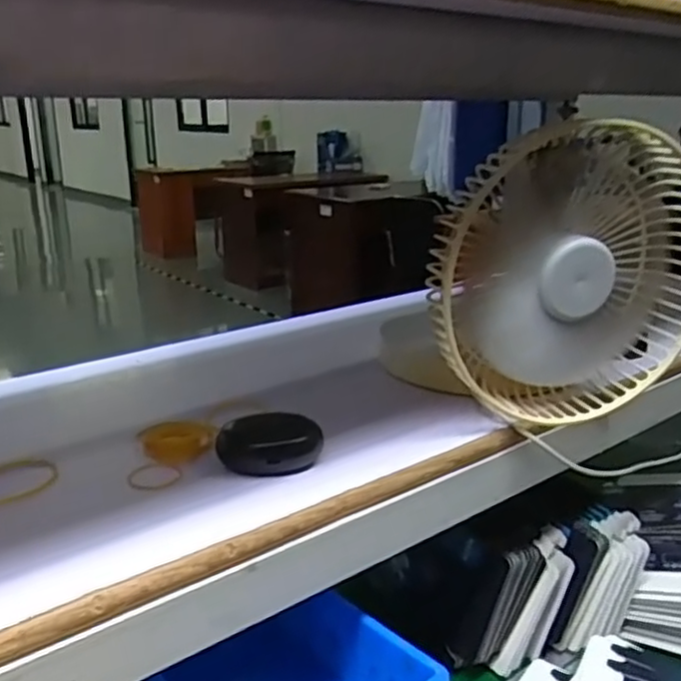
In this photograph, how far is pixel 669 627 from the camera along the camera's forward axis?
1.937 feet

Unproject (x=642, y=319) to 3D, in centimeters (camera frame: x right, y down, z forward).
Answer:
(22.4, -1.6, 52.0)

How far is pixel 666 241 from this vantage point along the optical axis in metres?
0.491

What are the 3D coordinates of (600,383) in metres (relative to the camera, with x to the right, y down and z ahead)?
(0.193, 0.032, 0.520)

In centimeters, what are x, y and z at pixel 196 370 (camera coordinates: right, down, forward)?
(-13.6, 2.9, 65.9)

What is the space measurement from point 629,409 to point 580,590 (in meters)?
0.156

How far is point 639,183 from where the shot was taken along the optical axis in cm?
48.7

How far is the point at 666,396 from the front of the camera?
61.7 cm

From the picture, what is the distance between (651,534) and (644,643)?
11.8cm

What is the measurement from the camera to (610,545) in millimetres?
589

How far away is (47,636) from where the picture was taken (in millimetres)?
304

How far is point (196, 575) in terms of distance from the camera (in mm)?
344

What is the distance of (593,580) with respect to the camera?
0.584m

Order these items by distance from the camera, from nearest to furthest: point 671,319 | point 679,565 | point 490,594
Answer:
point 671,319
point 490,594
point 679,565

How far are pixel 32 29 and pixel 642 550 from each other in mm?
576

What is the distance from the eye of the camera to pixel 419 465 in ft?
1.430

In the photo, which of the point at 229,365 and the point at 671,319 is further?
the point at 229,365

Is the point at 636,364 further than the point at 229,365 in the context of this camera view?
No

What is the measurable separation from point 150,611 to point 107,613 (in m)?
0.029

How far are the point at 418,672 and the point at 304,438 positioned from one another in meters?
0.156

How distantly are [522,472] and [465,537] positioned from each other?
108 mm

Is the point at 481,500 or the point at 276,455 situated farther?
the point at 481,500

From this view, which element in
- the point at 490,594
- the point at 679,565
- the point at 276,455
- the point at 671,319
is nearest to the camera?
the point at 276,455
